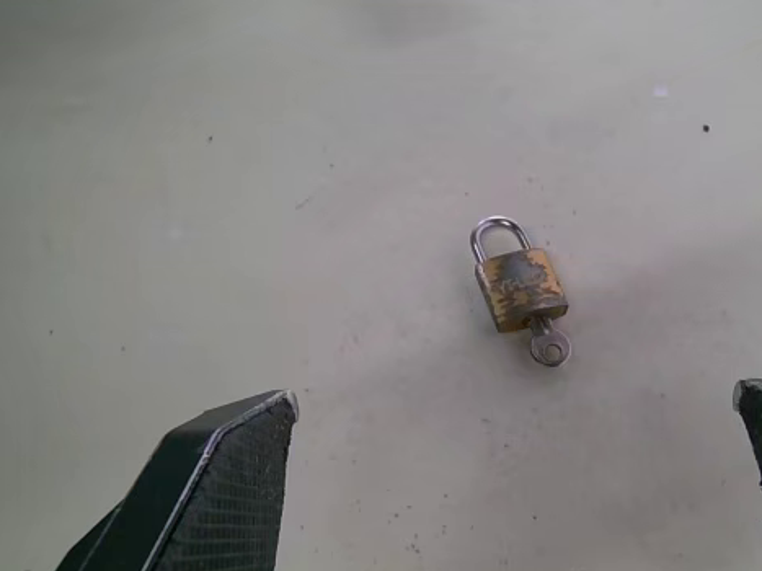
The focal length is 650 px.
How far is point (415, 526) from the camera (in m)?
0.174
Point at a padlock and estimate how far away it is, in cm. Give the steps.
Position in the image: (519, 287)
Opposite edges: (486, 306), (559, 277)
Size in pixels = √((559 - 486)² + (306 - 277)²) = 79 px
True size ≈ 2.6 cm
Depth = focal length · true size / size in pixels = 650 · 2.6 / 79 = 21.4 cm
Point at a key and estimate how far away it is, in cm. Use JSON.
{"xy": [547, 346], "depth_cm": 20.0}
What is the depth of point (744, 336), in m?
0.201
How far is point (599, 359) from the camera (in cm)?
19.9
